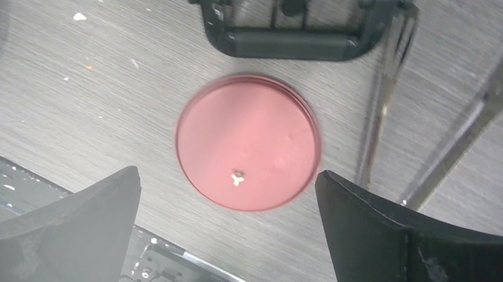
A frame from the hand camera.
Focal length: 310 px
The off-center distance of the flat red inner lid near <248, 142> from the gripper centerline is 18mm right.
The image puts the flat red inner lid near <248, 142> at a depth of 291mm.
